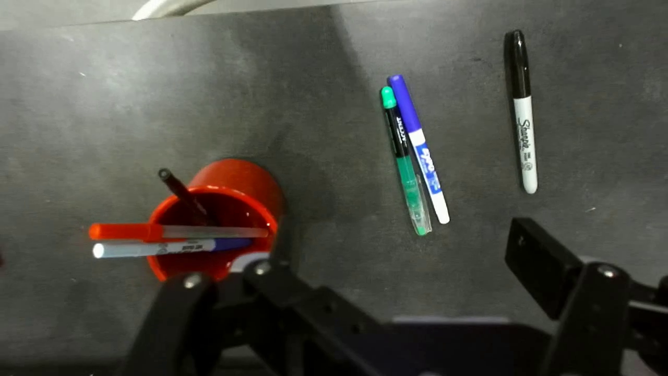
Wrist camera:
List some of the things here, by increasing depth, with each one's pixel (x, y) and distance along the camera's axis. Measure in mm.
blue dry-erase marker: [110, 249]; 215 mm
orange pen: [145, 232]; 230 mm
red cup: [239, 193]; 251 mm
black Sharpie marker: [520, 69]; 290 mm
blue dry-erase marker: [412, 124]; 301 mm
green highlighter pen: [411, 184]; 320 mm

